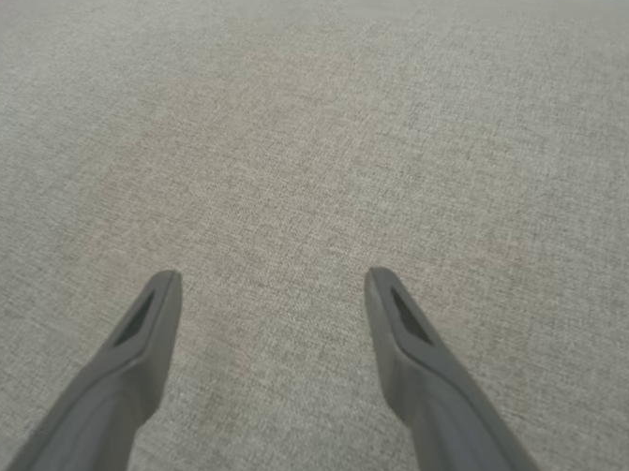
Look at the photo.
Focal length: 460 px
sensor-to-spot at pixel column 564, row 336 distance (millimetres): 124
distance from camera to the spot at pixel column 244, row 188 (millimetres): 171
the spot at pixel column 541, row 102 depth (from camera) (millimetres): 191
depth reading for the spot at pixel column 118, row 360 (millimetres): 82
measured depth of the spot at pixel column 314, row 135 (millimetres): 187
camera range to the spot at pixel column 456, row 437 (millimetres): 67
